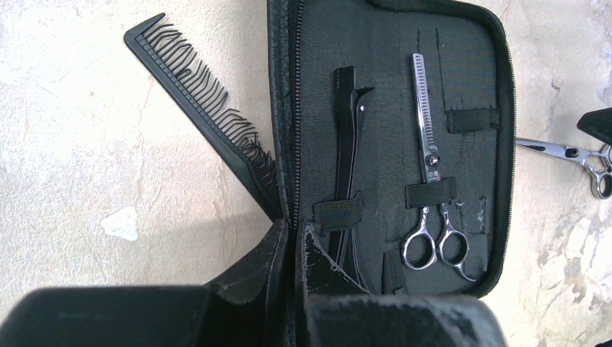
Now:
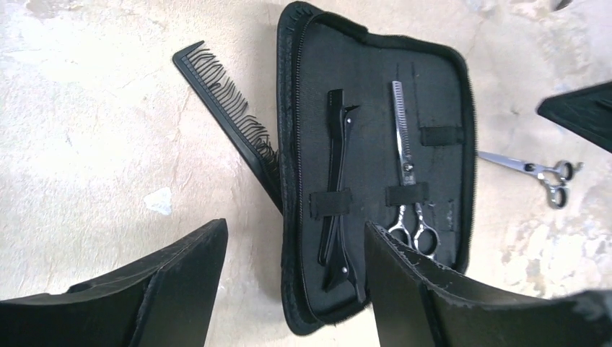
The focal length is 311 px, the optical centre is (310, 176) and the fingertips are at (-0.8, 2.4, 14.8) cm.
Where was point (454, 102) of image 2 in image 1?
[487, 77]
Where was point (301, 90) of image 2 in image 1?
[301, 69]
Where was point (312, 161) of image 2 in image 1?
[316, 161]
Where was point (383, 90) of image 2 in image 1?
[401, 66]
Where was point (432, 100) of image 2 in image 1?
[461, 76]
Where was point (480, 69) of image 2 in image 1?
[516, 35]
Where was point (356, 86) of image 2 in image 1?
[369, 62]
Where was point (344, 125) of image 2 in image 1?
[356, 114]
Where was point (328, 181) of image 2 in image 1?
[335, 184]
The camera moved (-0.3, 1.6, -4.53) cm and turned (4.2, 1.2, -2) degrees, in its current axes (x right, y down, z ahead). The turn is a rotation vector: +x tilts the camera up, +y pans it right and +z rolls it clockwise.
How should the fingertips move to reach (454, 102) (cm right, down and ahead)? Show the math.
Same point in image 1: (487, 77)
Lens distortion: small
Corrected for the turn = (487, 77) rotated by (-4.2, -1.2, 2) degrees = (478, 108)
Shift in x = 478 - 454 = 24 px
Pixels from centre = 478 - 310 = 168 px
Depth = (focal length * move right - pixels from centre * move ahead) / shift = (311 * (-0.3) - 168 * (-4.53)) / 24 = (-93.3 - (-761.04)) / 24 = 667.74 / 24 = 27.8 cm
Right of the camera = (x - centre x) * depth / focal length = (454 - 310) * 27.8 / 311 = 12.9 cm
Down from the camera = (y - centre y) * depth / focal length = (102 - 176) * 27.8 / 311 = -6.6 cm
From the fingertips = (right, down, depth) - fingertips = (12.9, -6.6, 27.8) - (-0.8, 2.4, 14.8) = (13.7, -9.0, 13.0) cm
Between the fingers? no
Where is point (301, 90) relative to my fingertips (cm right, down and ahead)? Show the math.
Same point in image 1: (301, 69)
Lens distortion: small
Corrected for the turn = (301, 69) rotated by (-4.2, -1.2, 2) degrees = (298, 93)
Shift in x = 298 - 301 = -3 px, too small to triangulate
Depth ≈ 19.8 cm
Right of the camera = (x - centre x) * depth / focal length = (301 - 310) * 19.8 / 311 = -0.6 cm
Down from the camera = (y - centre y) * depth / focal length = (90 - 176) * 19.8 / 311 = -5.5 cm
From the fingertips = (right, down, depth) - fingertips = (-0.6, -5.5, 19.8) - (-0.8, 2.4, 14.8) = (0.2, -7.9, 5.0) cm
Between the fingers? no
